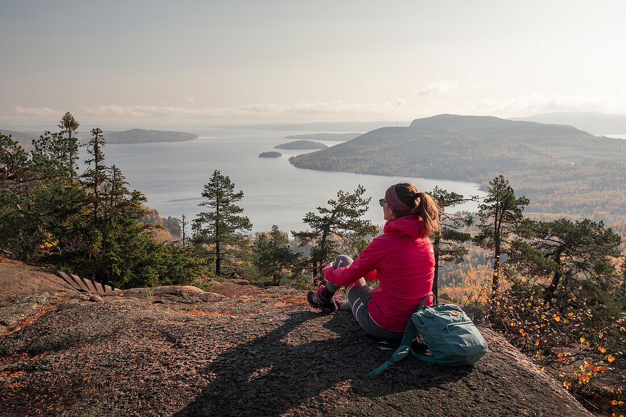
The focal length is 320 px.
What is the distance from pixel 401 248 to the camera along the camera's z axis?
3.28 metres

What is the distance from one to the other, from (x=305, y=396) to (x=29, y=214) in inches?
644

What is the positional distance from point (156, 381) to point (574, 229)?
20150 millimetres

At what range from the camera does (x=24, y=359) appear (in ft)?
11.9

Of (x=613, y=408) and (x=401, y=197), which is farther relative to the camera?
(x=613, y=408)

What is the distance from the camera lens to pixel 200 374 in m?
3.18

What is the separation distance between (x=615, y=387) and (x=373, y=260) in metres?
4.71

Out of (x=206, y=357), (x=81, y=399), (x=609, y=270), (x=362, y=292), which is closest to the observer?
(x=81, y=399)

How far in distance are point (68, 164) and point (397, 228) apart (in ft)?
87.7

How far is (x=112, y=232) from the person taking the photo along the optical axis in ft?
39.7

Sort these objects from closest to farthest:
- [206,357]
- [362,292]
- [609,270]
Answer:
[206,357]
[362,292]
[609,270]

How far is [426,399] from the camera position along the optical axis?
2.81 meters

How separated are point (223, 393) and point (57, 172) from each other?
2009 cm

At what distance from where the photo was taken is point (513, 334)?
23.1 ft

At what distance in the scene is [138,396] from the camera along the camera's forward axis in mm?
2883

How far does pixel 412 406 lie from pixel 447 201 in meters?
16.3

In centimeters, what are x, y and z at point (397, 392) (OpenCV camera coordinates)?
(76, 165, 288)

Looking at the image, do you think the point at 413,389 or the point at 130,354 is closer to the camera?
the point at 413,389

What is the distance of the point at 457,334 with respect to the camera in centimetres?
302

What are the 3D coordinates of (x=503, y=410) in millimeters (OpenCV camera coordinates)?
(1625, 1719, 2742)

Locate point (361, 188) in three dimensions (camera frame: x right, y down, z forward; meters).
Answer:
(3.05, -1.25, 20.19)

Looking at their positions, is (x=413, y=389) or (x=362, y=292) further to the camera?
(x=362, y=292)

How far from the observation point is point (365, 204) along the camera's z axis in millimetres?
19984
